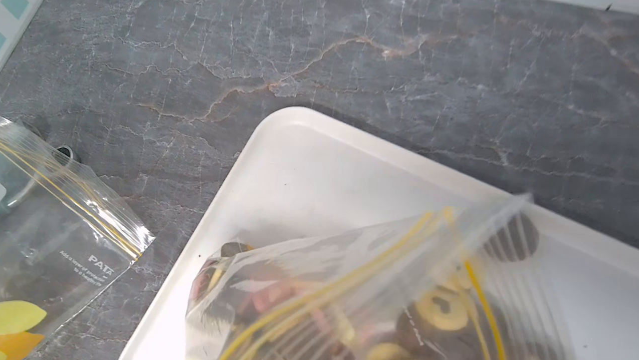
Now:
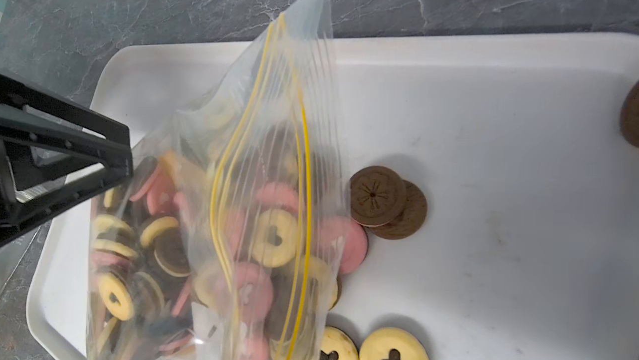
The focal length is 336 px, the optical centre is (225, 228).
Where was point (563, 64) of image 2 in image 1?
out of view
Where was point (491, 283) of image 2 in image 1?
out of view
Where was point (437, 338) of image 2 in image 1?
out of view
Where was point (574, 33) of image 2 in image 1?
out of view
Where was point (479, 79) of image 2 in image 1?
out of view
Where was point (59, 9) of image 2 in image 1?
out of view
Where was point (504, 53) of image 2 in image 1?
out of view
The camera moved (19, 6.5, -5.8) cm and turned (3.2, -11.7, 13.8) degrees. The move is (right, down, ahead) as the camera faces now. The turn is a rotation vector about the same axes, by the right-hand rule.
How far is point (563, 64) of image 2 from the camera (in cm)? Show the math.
Match in image 1: out of view, so can't triangulate
Estimated depth ~ 15.4 cm
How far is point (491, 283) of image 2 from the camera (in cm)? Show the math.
Match in image 1: out of view, so can't triangulate
Estimated depth ~ 15.4 cm
